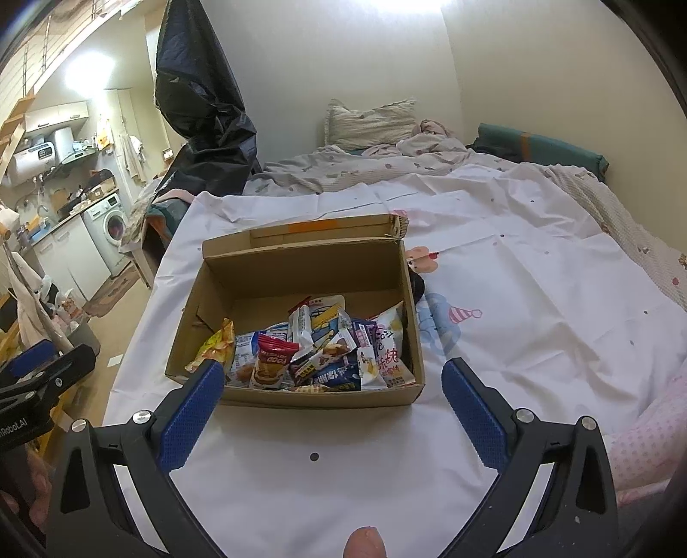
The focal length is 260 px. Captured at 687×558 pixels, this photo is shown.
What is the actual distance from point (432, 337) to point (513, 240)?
0.35 m

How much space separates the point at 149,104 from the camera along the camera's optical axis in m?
2.40

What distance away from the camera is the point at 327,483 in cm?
21.6

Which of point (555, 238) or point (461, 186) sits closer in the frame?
point (555, 238)

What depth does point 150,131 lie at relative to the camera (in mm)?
2543

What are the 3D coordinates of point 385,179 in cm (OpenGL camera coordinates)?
(19.6, 39.5, -91.7)

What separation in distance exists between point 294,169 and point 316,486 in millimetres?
1397

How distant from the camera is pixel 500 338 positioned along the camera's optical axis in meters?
0.30

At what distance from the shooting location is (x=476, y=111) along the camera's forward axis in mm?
1268

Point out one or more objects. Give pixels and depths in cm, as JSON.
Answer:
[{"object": "pillow", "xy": [369, 120], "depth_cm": 138.1}, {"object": "snacks", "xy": [309, 352], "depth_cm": 29.1}, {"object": "cardboard box", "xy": [301, 275], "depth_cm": 37.8}, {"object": "rumpled quilt", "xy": [344, 172], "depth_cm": 95.5}, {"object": "black plastic bag", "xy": [202, 95], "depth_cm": 84.0}, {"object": "white sheet", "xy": [515, 301], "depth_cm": 33.2}]

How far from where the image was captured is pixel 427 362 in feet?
1.05

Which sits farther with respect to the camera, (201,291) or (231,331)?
(201,291)

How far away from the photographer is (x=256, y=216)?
76.3 centimetres

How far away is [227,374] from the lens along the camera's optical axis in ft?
0.96

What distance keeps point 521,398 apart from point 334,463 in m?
0.23

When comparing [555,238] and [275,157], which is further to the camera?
[275,157]

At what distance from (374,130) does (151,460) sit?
1.72m

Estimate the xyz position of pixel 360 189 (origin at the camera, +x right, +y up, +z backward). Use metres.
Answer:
(0.099, 0.346, -0.902)
